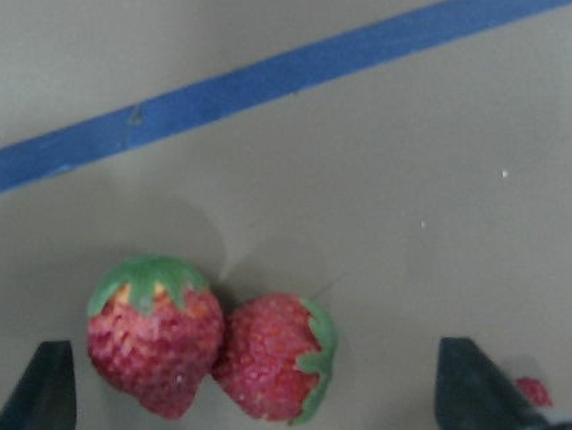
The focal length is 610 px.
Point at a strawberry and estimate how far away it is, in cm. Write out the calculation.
Pixel: (155, 334)
Edge pixels: (116, 387), (194, 269)
Apparent span = sqrt((194 - 116)**2 + (387 - 269)**2) = 141 px
Physical span ~ 3.2 cm
Distance from the camera = focal length * physical span / apparent span = 610 * 3.2 / 141 = 13.8 cm
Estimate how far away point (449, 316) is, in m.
0.177
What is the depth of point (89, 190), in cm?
14.7
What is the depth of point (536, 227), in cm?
17.1
